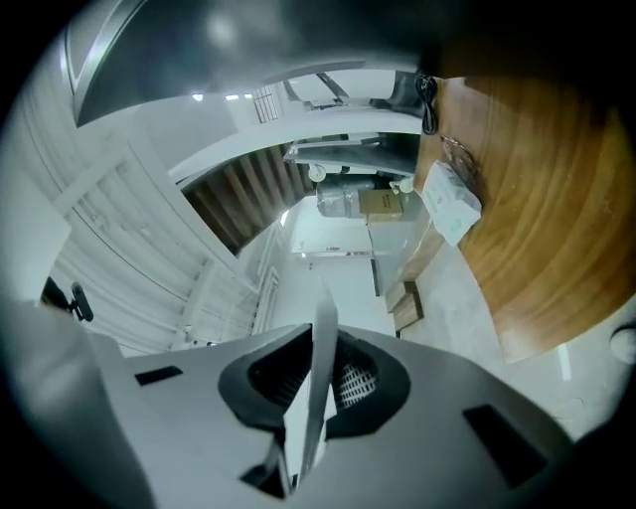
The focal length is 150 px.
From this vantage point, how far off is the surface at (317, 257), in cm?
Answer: I'd say 378 cm.
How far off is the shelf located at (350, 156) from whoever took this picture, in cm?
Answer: 95 cm.
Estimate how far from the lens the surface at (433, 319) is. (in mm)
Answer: The surface at (433, 319) sits about 1383 mm away.
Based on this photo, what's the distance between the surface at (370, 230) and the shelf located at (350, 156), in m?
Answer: Looks like 3.00 m.
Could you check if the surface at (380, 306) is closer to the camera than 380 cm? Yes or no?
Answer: Yes
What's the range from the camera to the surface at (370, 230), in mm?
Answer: Maybe 3728 mm.
